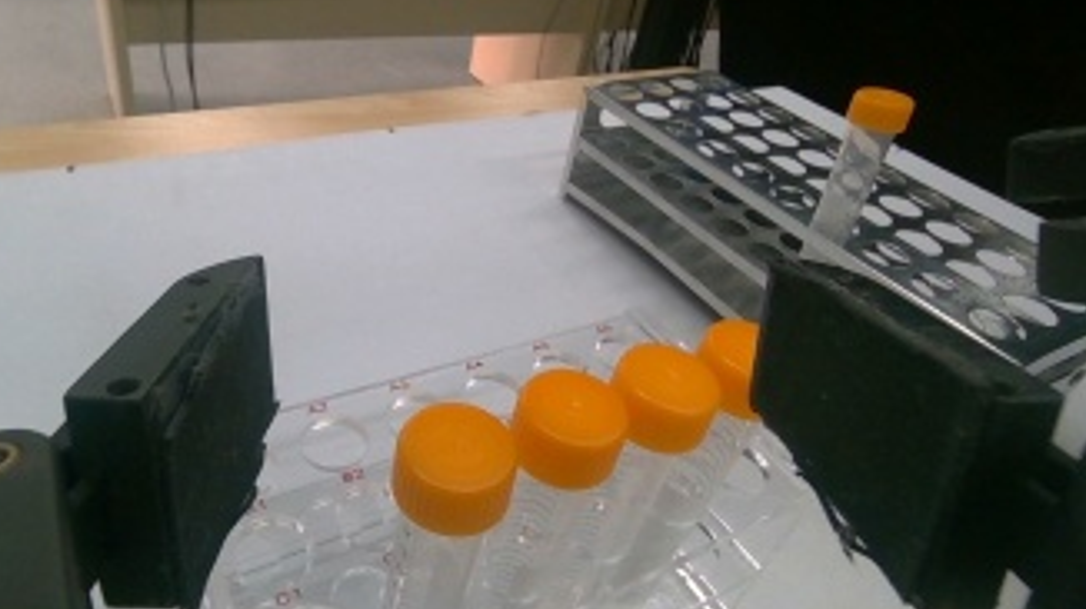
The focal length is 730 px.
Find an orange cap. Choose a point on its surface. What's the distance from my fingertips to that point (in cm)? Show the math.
Where the fingertips would meet: at (504, 305), depth ≈ 11.2 cm
Orange cap: at (571, 414), depth ≈ 13.0 cm
Ahead = object depth - fingertip depth = 13.0 - 11.2 = 1.8 cm
Right of the fingertips ≈ 1.4 cm
Down from the fingertips ≈ 2.0 cm
Straight-line distance = √(ahead² + right² + down²) = √(1.8² + 1.4² + 2.0²) = 3.0 cm
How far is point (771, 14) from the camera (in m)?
1.408
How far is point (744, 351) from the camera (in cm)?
15.0
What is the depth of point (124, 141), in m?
0.477
